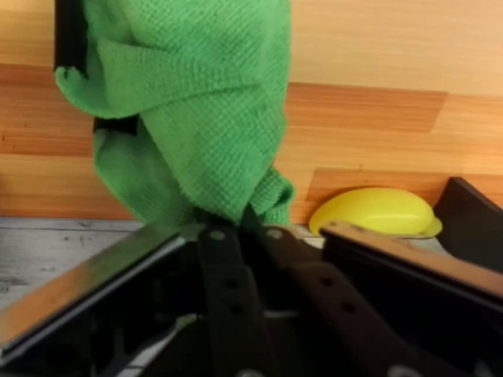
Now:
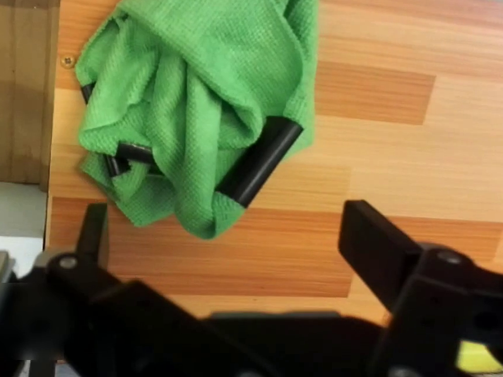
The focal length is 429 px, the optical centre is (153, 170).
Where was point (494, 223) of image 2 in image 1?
[435, 92]
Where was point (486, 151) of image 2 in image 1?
[430, 11]
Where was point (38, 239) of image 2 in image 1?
out of view
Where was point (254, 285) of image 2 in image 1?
hidden
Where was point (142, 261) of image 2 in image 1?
[62, 126]
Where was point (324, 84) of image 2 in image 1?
out of view
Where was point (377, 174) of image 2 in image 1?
[303, 38]
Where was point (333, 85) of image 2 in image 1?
out of view
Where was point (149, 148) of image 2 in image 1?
moved
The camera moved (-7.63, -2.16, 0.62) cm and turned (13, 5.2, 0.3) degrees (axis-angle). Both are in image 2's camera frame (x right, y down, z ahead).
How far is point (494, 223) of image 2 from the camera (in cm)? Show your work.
In image 1: (435, 92)
Lens distortion: small
Without the rotation = (435, 92) rotated by (-13, -5.2, -0.3) degrees = (378, 190)
Shift in x = 378 - 494 = -116 px
Pixels from centre = 378 - 153 = 225 px
Depth = (focal length * move right - pixels from centre * move ahead) / shift = (429 * (-7.63) - 225 * 0.62) / (-116) = (-3273.27 - 139.5) / (-116) = -3412.77 / (-116) = 29.4 cm
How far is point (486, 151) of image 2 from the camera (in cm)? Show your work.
In image 1: (430, 11)
Lens distortion: small
Without the rotation = (430, 11) rotated by (-13, -5.2, -0.3) degrees = (364, 119)
Shift in x = 364 - 486 = -122 px
Pixels from centre = 364 - 153 = 211 px
Depth = (focal length * move right - pixels from centre * move ahead) / shift = (429 * (-7.63) - 211 * 0.62) / (-122) = (-3273.27 - 130.82) / (-122) = -3404.09 / (-122) = 27.9 cm
